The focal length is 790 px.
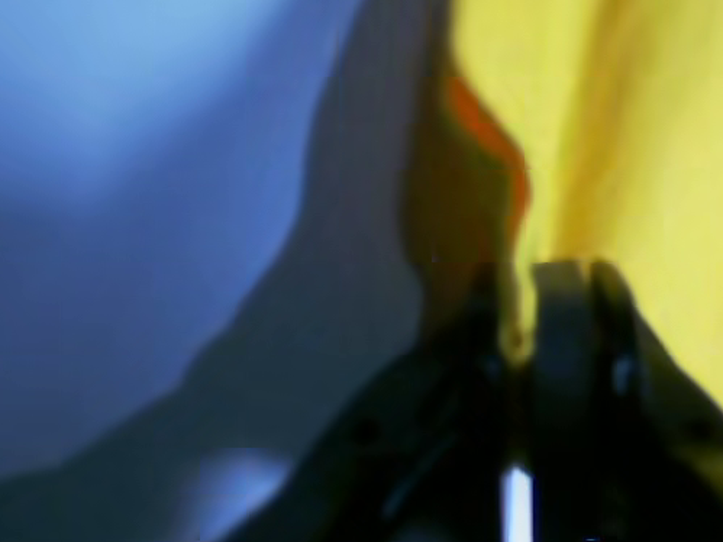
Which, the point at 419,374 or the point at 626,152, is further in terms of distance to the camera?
the point at 626,152

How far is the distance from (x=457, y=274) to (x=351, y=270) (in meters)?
0.02

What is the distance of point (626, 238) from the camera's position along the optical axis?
144mm

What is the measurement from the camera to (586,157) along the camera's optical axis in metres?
0.14

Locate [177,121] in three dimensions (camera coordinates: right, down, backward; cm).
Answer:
(-2.6, -2.2, -13.1)

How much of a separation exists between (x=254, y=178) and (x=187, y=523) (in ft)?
0.18

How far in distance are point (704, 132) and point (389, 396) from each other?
0.10 metres

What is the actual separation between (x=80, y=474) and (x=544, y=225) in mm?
83

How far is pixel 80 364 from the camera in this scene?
123mm

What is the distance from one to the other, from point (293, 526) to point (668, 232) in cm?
10.5

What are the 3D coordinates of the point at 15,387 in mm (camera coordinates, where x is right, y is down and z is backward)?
(-46, 17, -121)

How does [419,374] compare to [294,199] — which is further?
[294,199]

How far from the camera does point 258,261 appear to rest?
131 millimetres

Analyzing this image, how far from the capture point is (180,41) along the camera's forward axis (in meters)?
0.13

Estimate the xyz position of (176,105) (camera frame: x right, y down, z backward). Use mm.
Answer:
(-27, -25, -131)

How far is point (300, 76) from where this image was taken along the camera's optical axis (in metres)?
0.14

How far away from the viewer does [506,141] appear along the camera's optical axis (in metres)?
0.14

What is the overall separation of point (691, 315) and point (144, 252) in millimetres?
99

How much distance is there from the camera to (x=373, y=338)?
0.14m

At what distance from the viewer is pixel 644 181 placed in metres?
0.15
